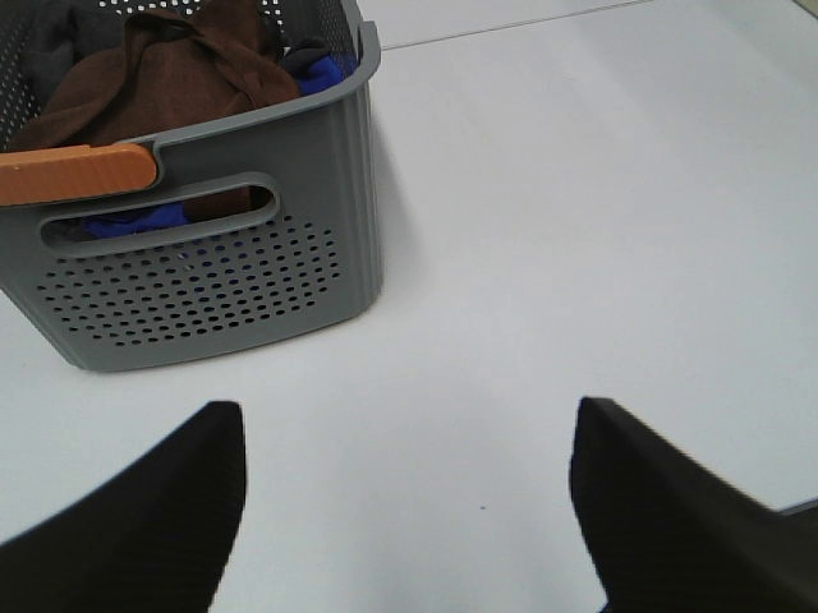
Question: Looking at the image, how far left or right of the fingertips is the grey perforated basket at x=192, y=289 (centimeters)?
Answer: It's 12.4cm to the left.

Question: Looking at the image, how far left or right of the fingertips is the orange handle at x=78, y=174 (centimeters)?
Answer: It's 14.7cm to the left.

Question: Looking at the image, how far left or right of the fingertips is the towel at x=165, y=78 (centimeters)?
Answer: It's 17.2cm to the left.

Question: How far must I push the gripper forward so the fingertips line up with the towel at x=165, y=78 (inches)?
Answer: Estimated 15.4in.

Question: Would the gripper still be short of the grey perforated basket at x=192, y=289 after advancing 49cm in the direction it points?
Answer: no

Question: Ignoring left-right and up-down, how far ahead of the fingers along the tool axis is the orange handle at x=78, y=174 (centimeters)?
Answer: I'd say 18.9cm.

